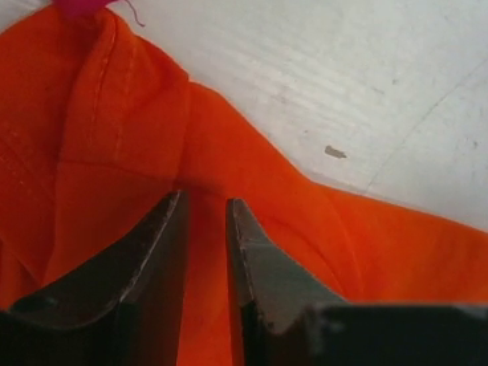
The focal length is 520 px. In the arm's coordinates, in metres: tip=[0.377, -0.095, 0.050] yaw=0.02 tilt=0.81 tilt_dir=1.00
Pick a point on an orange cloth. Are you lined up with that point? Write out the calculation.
Orange cloth: pixel (59, 133)
Where the gripper would land, going straight down: (177, 190)
Gap right in the picture ≈ -0.035 m
Gap up in the picture ≈ 0.022 m
Picture right, in the arm's axes = (cos(yaw), sin(yaw)) = (cos(0.02), sin(0.02)) = (1.000, 0.020)
Picture up, in the arm's axes = (-sin(yaw), cos(yaw)) = (-0.020, 1.000)
Move = gap right × picture right + gap up × picture up = -0.035 × (1.000, 0.020) + 0.022 × (-0.020, 1.000) = (-0.035, 0.021) m
New position = tip + move = (0.377, -0.095) + (-0.035, 0.021) = (0.342, -0.074) m
Distance to move = √((-0.035)² + 0.021²) = 0.041 m
Lined up (within 0.02 m)? 0.041 ≥ 0.02, so no
